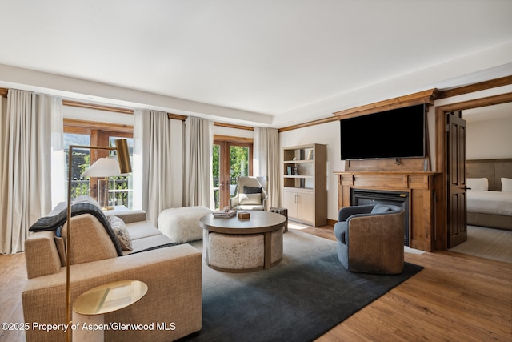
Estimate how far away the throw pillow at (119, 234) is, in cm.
215.4
